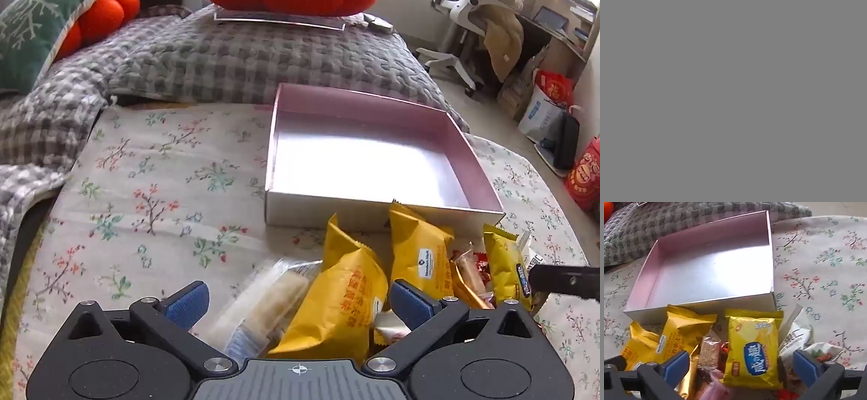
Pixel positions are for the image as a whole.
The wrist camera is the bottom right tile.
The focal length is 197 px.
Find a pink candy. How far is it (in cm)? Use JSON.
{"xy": [713, 389], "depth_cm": 19.1}
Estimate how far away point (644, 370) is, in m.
0.083
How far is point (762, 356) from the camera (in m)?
0.182
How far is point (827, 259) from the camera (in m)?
0.294
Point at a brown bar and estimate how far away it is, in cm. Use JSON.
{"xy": [709, 353], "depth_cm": 21.3}
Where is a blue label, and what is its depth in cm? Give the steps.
Location: (755, 353)
Opposite edges: (744, 361), (765, 356)
Size in the image = √((765 - 744)² + (361 - 356)²) = 22 px
Actual size ≈ 2.0 cm
Depth = focal length · actual size / size in the image = 197 · 2.0 / 22 = 17.9 cm
